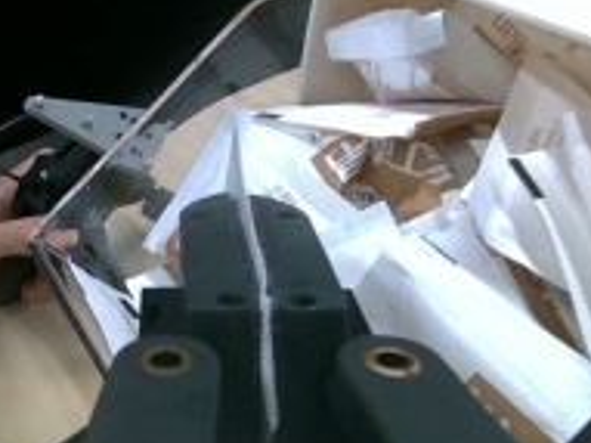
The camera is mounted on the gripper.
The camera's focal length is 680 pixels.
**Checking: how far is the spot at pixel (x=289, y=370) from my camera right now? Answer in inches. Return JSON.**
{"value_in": 3.2}

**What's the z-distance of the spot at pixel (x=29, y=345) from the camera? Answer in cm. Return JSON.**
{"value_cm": 40.6}

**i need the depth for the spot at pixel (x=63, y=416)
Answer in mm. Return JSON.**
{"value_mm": 367}

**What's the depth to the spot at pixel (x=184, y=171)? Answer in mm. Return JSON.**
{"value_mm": 201}

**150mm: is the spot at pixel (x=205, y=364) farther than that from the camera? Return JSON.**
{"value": false}

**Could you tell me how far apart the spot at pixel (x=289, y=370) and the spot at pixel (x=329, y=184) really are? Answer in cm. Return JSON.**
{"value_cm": 9.9}

